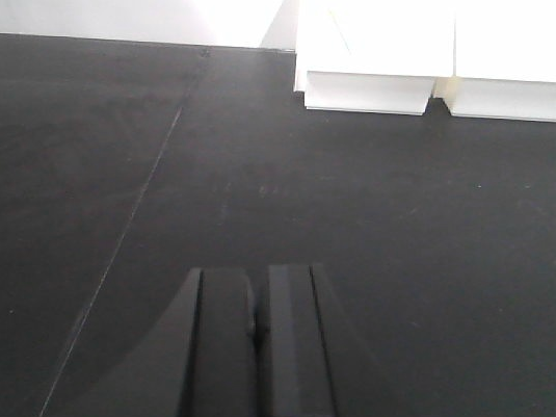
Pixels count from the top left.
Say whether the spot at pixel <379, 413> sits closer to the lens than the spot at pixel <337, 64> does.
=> yes
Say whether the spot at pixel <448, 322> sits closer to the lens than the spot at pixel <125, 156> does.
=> yes
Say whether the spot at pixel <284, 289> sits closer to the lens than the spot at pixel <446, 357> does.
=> yes
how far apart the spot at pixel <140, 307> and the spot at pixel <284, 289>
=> about 23.3 cm
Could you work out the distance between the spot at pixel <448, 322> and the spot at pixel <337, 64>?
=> about 29.3 cm
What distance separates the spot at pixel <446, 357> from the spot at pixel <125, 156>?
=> about 31.0 cm
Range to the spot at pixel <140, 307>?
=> about 31.4 cm
